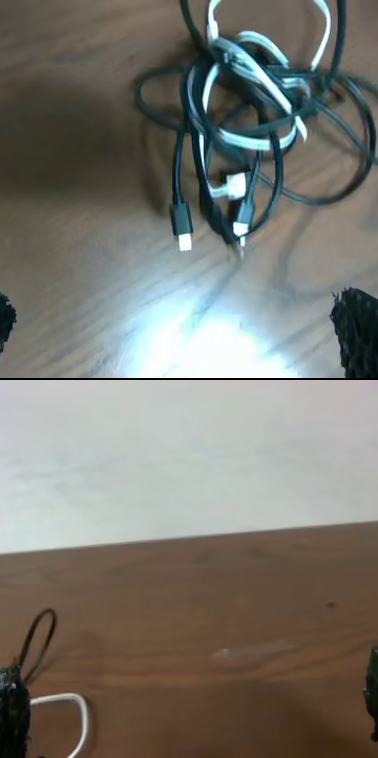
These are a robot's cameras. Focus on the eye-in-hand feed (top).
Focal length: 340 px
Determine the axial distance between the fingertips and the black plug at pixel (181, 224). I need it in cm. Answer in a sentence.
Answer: The gripper's remaining advance to be level with the black plug at pixel (181, 224) is 10.2cm.
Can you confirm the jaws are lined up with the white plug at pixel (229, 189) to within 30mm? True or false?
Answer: false
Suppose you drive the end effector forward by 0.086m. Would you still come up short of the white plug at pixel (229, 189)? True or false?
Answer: true
